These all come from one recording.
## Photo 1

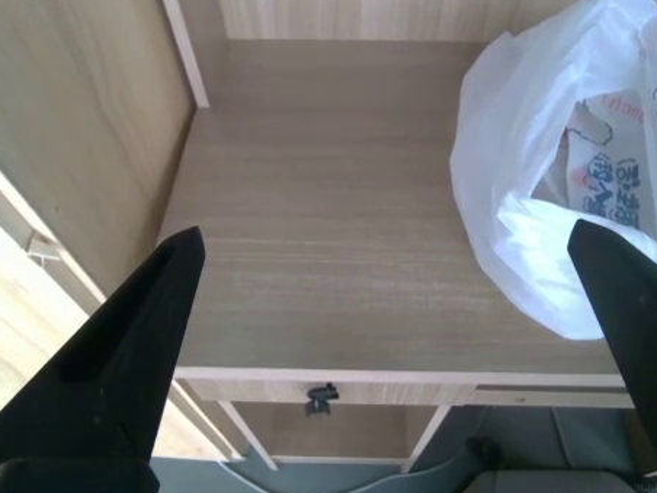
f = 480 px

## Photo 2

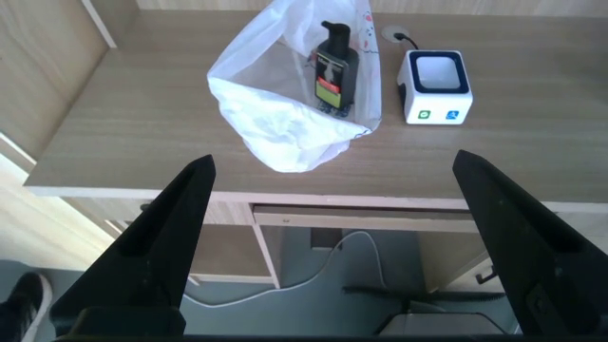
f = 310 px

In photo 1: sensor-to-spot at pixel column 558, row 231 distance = 31.7 cm
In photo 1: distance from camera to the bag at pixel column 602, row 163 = 51.2 cm
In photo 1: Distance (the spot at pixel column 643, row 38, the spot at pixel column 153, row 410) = 57.3 cm
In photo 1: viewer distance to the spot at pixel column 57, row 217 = 36.1 cm
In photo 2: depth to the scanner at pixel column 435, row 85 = 48.5 cm
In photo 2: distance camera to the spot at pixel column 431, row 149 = 48.9 cm
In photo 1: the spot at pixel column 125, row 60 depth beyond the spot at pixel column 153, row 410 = 34.1 cm
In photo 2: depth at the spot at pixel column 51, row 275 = 120.1 cm
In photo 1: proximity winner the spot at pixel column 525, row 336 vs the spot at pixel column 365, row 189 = the spot at pixel column 525, row 336
